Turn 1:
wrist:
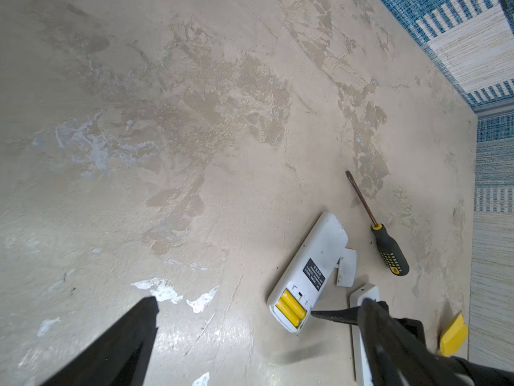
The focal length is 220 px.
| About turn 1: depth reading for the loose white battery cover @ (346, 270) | 306 mm. |
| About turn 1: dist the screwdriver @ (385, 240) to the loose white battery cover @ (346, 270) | 85 mm. |
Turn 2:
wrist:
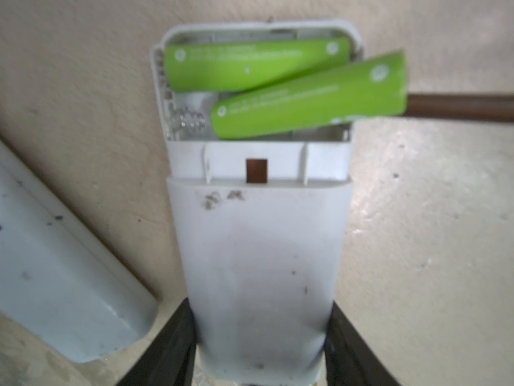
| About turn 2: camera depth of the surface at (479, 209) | 72 mm. |
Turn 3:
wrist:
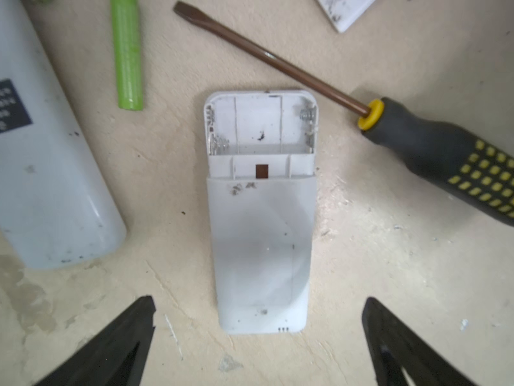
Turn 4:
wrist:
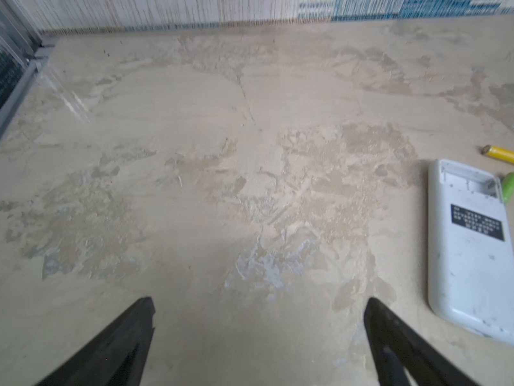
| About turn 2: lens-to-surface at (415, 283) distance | 86 mm. |
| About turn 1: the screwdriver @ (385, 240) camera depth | 336 mm. |
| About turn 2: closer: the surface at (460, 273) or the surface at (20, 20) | The surface at (20, 20). |
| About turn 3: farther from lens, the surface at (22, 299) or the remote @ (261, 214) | The surface at (22, 299). |
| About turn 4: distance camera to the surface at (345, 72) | 288 mm. |
